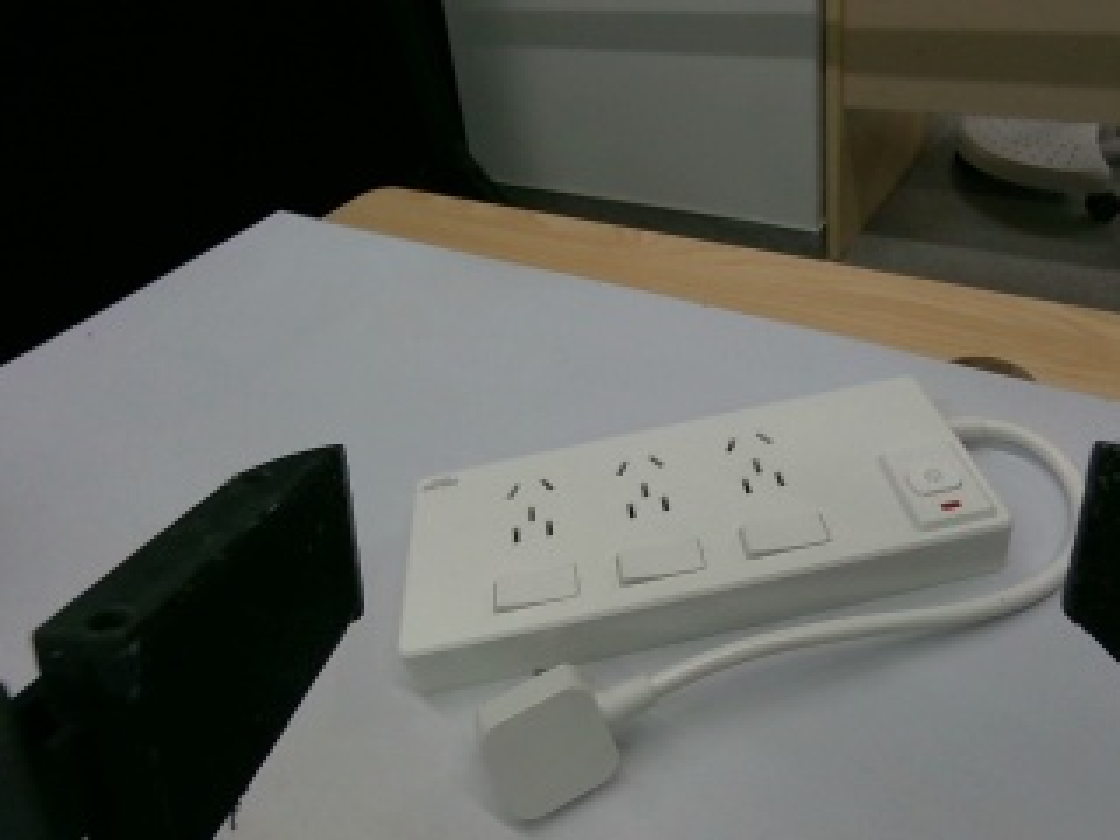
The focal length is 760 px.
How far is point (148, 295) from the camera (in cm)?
54.7
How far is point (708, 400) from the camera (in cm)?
36.4
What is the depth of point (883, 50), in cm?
132.9
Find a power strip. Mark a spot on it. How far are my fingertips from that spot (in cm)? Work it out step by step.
Where the fingertips would meet: at (702, 463), depth ≈ 11.2 cm
Power strip: at (610, 547), depth ≈ 27.2 cm
Forward = object depth - fingertip depth = 27.2 - 11.2 = 16.0 cm
Right of the fingertips ≈ -2.0 cm
Down from the fingertips ≈ 3.9 cm
Straight-line distance = sqrt(forward^2 + right^2 + down^2) = sqrt(16.0^2 + (-2.0)^2 + 3.9^2) = 16.6 cm
